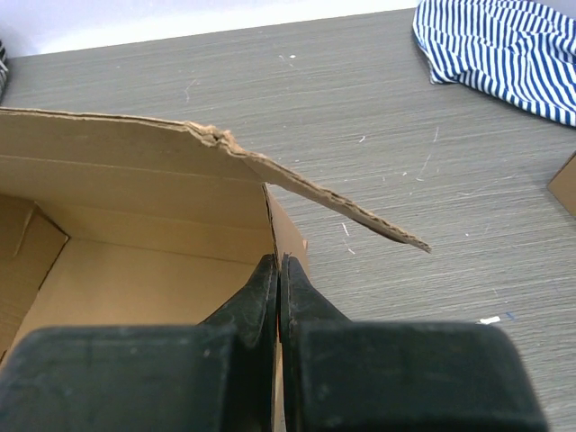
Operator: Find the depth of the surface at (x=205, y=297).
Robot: I'd say 13.1 inches.
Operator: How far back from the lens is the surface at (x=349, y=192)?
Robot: 15.7 inches.
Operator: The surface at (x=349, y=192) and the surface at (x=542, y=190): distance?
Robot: The distance is about 8.2 inches.
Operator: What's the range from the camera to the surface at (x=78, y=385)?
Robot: It's about 1.2 inches away.
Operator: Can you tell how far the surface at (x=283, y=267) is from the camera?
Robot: 5.1 inches or so.
